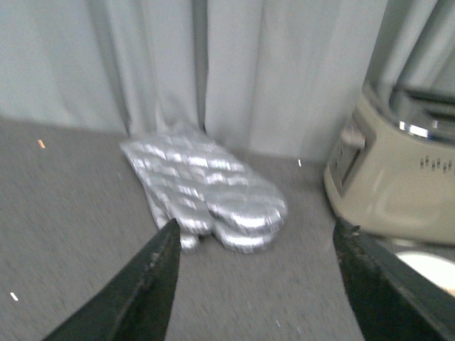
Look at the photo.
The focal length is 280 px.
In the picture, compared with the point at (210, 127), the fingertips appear lower.
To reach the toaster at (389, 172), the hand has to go right.
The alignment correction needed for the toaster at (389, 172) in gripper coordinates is 7.6 inches to the right and 4.2 inches down.
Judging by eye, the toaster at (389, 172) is 13.9 inches from the camera.
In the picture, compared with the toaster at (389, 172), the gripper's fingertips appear lower.
